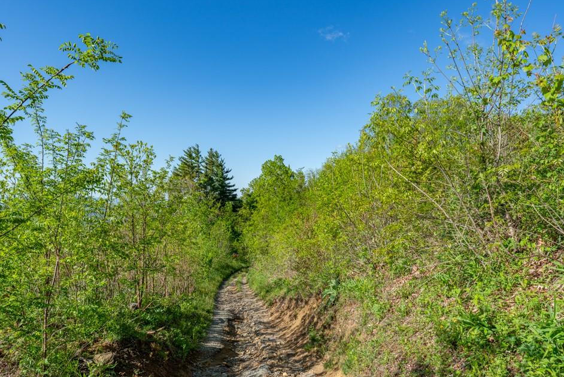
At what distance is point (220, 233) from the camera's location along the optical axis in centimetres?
2736

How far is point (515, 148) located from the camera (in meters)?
6.04

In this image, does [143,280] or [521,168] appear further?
[143,280]

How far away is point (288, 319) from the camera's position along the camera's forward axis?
12.4 m

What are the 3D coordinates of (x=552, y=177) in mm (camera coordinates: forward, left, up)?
(4629, -4469, 179)

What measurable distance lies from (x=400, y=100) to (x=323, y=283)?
7.85 m

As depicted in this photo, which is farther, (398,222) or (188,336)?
(188,336)

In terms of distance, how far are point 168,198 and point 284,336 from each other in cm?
700

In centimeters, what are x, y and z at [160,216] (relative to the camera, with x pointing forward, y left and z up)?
(868, 386, -87)

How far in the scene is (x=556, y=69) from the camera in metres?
3.94

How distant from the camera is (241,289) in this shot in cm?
2175

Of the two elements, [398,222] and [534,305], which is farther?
[398,222]

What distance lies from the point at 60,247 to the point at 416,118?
290 inches

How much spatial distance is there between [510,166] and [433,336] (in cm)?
335

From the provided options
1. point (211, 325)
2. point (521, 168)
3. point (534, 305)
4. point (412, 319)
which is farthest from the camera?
point (211, 325)

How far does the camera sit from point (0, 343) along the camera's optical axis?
4929 millimetres

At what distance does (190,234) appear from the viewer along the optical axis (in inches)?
530

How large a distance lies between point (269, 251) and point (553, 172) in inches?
644

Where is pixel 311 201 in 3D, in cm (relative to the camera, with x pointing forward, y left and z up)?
(1370, -145, -65)

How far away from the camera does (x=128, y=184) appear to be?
7804mm

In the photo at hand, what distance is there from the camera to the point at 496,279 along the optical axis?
16.5ft

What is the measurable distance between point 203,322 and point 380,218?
28.4ft

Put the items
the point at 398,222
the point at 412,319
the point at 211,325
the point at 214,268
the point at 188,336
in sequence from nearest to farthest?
the point at 412,319 → the point at 398,222 → the point at 188,336 → the point at 211,325 → the point at 214,268
